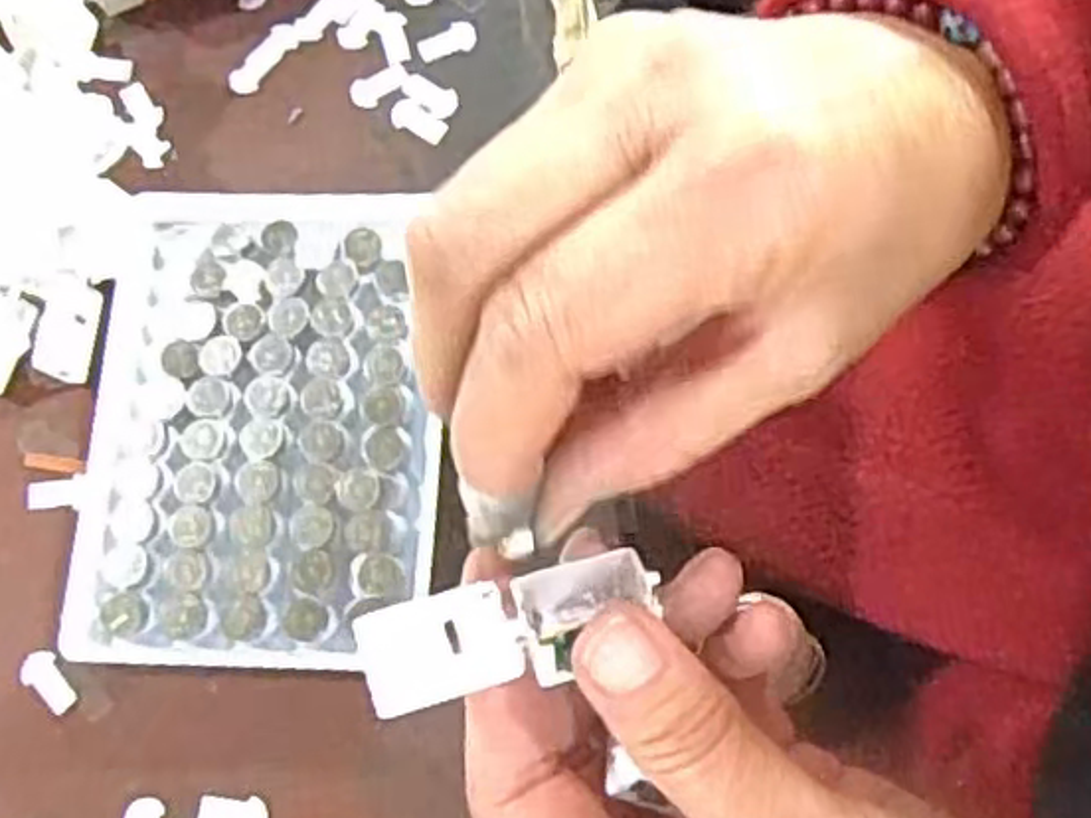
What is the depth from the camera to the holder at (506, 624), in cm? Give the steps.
Edge pixels: (360, 669), (657, 599)
Physical size across the line of sight ≈ 5.8 cm
Apparent size = √((657 - 360)² + (669 - 599)²) = 305 px
Focal length ≈ 1180 px
Depth = focal length · physical size / apparent size = 1180 · 5.8 / 305 = 22.4 cm
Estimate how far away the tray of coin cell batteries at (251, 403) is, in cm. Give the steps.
Edge pixels: (248, 195), (248, 668)
Physical size across the line of sight ≈ 12.7 cm
Apparent size = 668 - 195 = 473 px
Depth = focal length · physical size / apparent size = 1180 · 12.7 / 473 = 31.7 cm
